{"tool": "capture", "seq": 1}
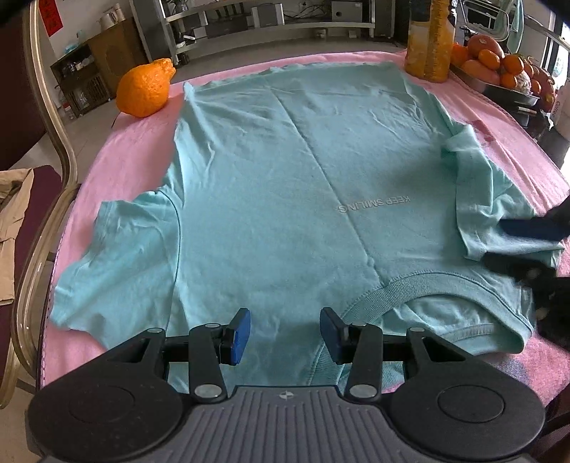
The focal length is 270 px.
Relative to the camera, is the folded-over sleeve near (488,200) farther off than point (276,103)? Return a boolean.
False

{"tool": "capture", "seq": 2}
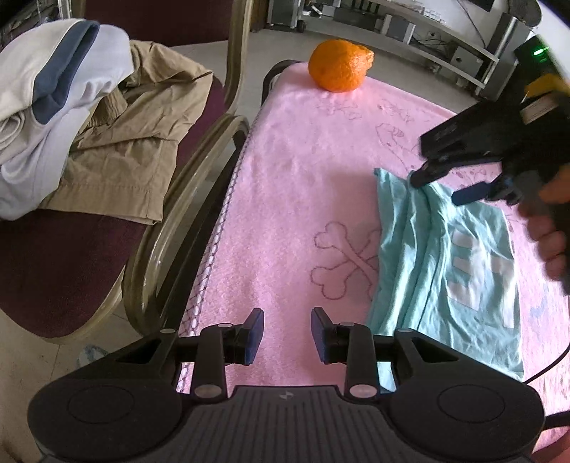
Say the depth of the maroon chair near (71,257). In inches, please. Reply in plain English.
The depth at the maroon chair near (71,257) is 5.7 in.

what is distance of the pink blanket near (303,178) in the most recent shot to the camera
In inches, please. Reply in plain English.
From the lens, the pink blanket near (303,178) in the most recent shot is about 10.6 in away.

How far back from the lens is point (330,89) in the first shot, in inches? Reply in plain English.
The image puts point (330,89) in the first shot at a depth of 13.0 in.

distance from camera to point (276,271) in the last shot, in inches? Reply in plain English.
Measured from the camera, point (276,271) in the last shot is 8.5 in away.

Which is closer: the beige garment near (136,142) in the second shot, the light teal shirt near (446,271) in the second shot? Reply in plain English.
Of the beige garment near (136,142) in the second shot and the light teal shirt near (446,271) in the second shot, the lower depth value goes to the beige garment.

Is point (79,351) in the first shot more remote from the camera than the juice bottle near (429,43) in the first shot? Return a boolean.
False

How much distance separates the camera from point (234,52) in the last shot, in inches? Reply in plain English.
Along the camera's viewing axis, point (234,52) in the last shot is 11.3 in out.

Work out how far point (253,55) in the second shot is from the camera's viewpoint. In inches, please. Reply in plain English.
The camera is separated from point (253,55) in the second shot by 49.5 in.

